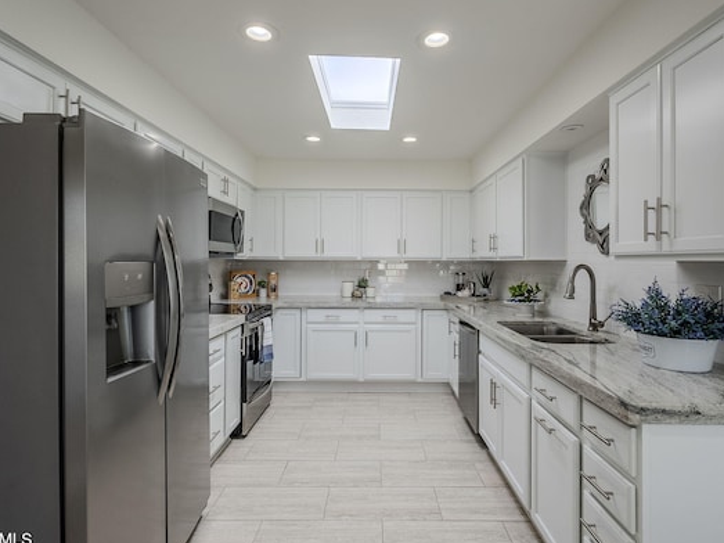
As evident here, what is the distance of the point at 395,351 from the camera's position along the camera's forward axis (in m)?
4.16

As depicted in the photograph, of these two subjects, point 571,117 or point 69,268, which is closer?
point 69,268

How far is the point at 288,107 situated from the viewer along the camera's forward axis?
302 centimetres

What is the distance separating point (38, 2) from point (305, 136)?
2234 millimetres

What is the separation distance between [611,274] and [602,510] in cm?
150

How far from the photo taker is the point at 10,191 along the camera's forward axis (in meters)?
1.18

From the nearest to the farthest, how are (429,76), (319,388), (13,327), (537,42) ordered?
(13,327), (537,42), (429,76), (319,388)

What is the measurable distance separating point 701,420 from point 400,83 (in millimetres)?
2352

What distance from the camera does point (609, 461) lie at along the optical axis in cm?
125

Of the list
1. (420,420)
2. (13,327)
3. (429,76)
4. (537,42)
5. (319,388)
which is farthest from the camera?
(319,388)

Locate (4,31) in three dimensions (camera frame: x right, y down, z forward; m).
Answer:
(-1.26, -0.85, 1.45)

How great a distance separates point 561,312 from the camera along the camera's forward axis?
3018 mm

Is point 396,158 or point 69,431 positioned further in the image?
point 396,158

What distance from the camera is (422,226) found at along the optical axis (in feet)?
14.8

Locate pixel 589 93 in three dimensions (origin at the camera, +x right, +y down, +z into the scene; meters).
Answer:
(1.18, -0.92, 2.01)

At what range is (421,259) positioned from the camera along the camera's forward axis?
4.59m

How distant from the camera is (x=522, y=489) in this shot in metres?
1.99

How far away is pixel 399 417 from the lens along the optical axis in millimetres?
3518

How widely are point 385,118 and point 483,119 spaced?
81cm

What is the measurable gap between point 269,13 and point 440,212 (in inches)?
118

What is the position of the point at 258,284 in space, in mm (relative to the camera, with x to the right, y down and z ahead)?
(-1206, 153, 4698)

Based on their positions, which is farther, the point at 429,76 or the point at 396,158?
the point at 396,158

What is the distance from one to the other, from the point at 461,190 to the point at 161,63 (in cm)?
318
